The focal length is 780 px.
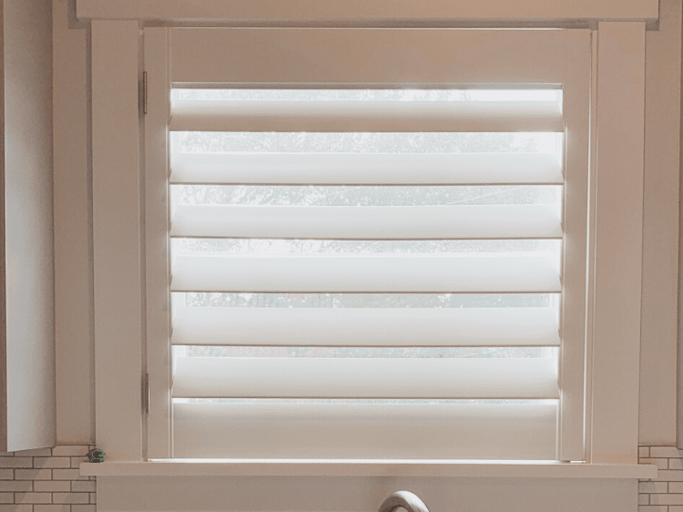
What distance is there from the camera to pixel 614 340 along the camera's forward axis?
1.66 m

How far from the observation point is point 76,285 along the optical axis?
170cm

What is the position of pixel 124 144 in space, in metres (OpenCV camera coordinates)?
(-0.46, -0.24, 1.65)

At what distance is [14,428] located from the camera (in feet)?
4.90

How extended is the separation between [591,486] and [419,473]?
1.22 feet

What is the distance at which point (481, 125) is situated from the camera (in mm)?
1634

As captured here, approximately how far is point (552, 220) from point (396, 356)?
44 centimetres

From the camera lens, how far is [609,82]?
164 centimetres

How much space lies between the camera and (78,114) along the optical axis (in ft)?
5.54

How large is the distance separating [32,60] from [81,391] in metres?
0.71

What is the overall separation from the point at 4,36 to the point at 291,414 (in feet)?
3.06

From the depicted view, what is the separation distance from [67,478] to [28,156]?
0.71m

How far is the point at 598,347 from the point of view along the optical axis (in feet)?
5.42

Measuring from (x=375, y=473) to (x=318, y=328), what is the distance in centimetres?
33

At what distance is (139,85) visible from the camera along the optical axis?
1.65 m

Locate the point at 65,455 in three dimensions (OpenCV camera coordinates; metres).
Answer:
(-0.61, 0.44, 1.72)

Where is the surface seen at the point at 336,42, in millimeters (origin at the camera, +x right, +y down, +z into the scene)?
(-11, -451, 1641)

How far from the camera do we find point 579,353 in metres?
1.66
